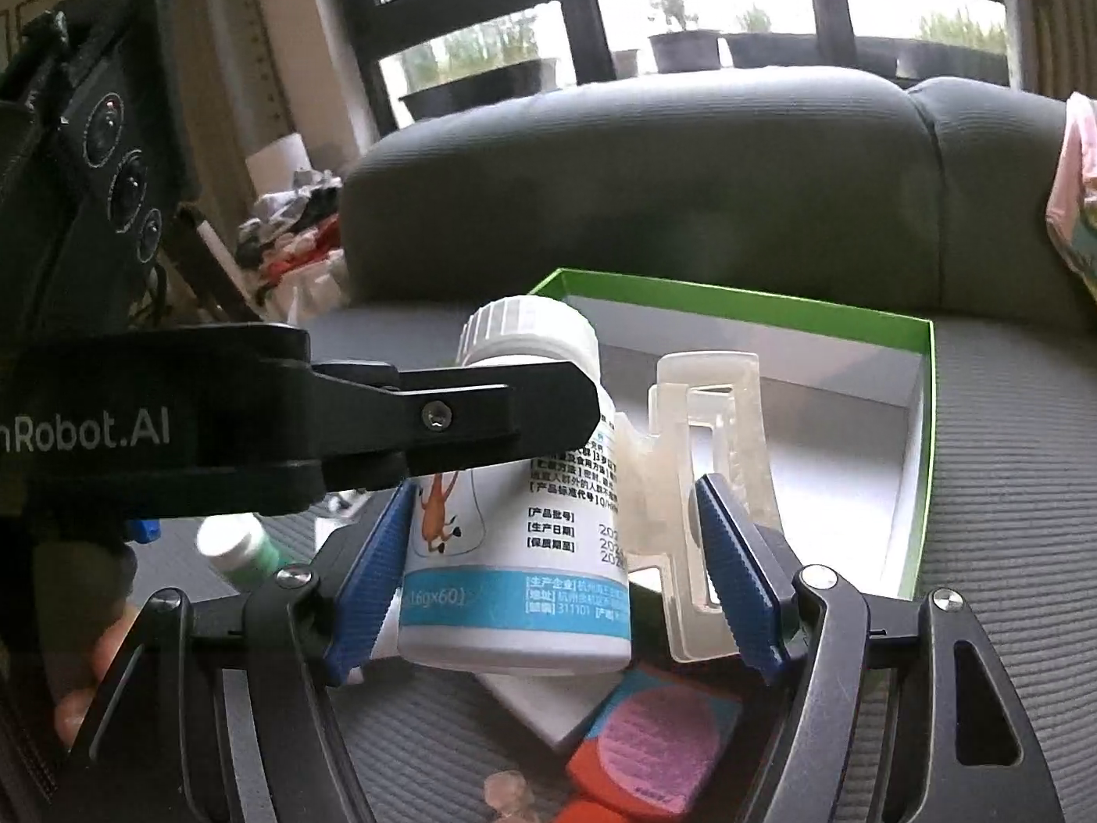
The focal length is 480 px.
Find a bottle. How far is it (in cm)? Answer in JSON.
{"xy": [513, 570], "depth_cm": 8.7}
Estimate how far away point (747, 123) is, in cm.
40.2
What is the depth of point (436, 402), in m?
0.075
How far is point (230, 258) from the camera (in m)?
1.150
